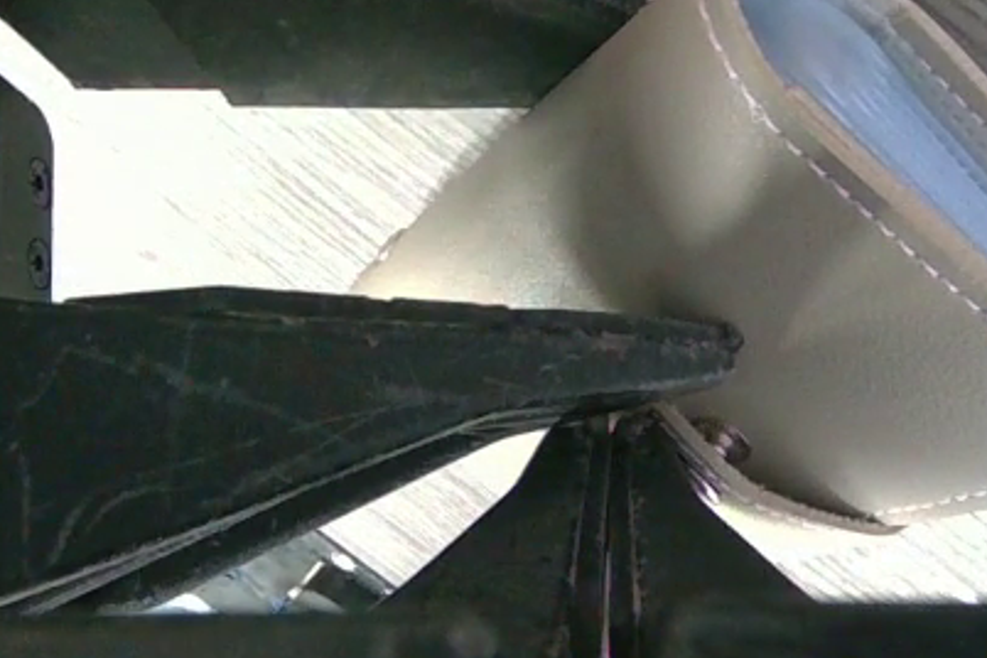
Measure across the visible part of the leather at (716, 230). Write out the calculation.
True span ≈ 7.0 cm
Edge pixels: (572, 75), (976, 508)
Span in the image = √((976 − 572)² + (508 − 75)²) = 592 px
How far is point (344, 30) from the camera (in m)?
0.113
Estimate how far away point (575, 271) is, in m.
0.129
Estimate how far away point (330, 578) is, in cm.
30.7
